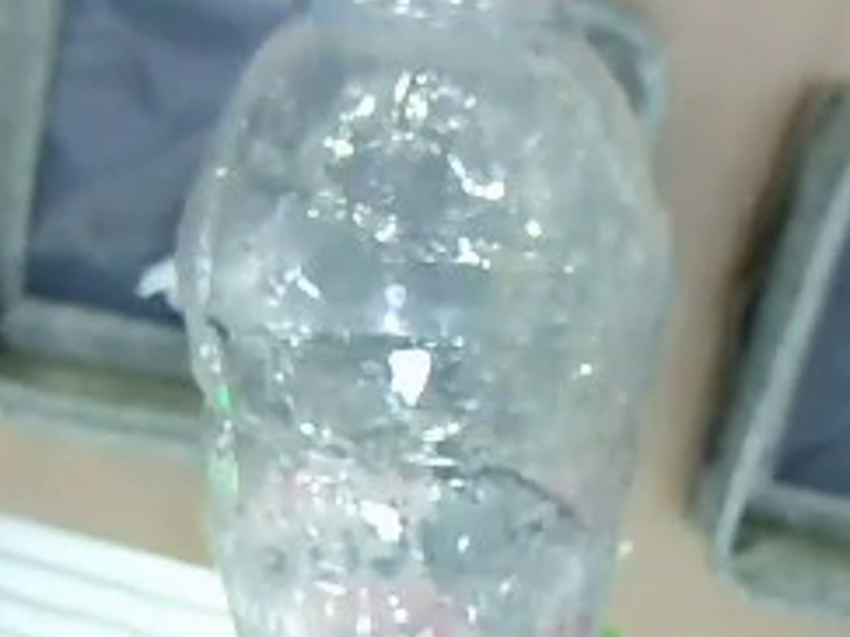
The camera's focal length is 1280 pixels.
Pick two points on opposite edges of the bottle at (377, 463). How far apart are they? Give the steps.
Actual size ≈ 3.9 cm
Opposite edges: (211, 463), (634, 463)
Size in pixels = 634 − 211 = 423 px
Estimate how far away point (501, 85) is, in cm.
10.4
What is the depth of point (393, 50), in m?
0.105
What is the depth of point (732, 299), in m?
0.578
